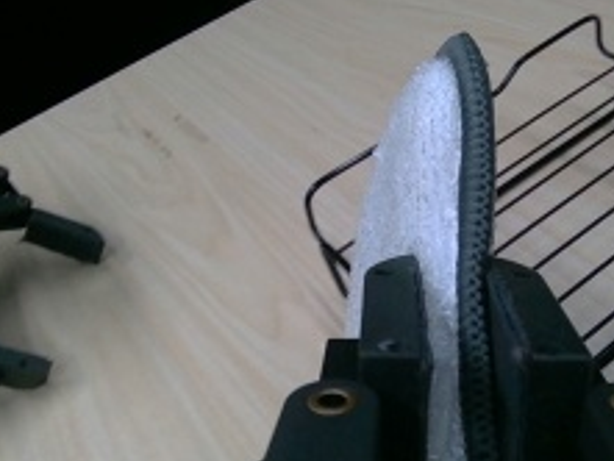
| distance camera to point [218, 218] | 370 mm |
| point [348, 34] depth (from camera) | 482 mm |
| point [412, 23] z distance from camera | 467 mm |
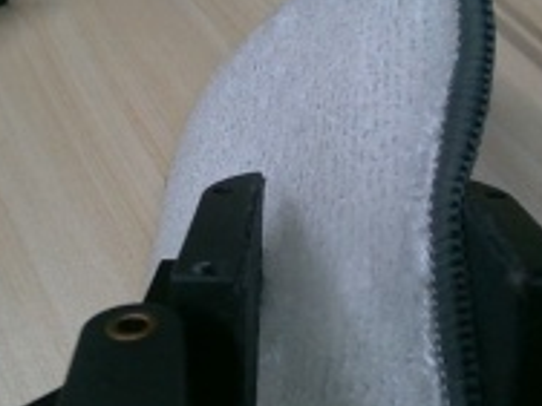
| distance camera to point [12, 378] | 157 mm |
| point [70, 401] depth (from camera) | 58 mm |
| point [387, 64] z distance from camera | 105 mm |
